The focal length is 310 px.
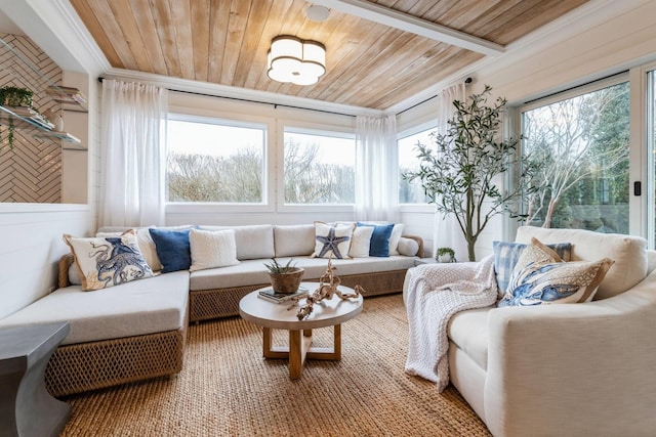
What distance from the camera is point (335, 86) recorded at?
371 centimetres

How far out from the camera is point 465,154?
114 inches

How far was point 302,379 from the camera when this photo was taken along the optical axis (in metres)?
1.84

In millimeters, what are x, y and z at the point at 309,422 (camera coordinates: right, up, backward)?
(-91, -980, -1470)

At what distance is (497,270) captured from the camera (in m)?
1.95

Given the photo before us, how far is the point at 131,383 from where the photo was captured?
1807 millimetres

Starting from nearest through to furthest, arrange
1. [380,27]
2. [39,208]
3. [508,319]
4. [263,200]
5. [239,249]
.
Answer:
[508,319] → [39,208] → [380,27] → [239,249] → [263,200]

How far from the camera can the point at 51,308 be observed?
176 centimetres

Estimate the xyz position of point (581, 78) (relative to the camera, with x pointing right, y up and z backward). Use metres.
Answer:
(1.98, 1.09, -2.38)

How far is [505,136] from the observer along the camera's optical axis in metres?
3.09

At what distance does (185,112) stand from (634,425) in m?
4.33

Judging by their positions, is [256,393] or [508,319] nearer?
[508,319]

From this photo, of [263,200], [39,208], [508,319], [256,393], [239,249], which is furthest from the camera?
[263,200]

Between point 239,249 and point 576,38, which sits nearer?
point 576,38

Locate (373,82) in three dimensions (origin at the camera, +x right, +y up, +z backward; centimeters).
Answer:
(54, 161, -361)

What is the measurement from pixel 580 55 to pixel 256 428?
3360mm

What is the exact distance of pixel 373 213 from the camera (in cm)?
452

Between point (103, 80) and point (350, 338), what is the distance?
355cm

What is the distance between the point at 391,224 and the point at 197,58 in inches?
110

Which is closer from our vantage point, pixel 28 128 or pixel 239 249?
pixel 28 128

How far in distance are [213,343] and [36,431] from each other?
1098 millimetres

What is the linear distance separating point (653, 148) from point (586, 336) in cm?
178

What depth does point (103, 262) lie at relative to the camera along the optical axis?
2297 millimetres
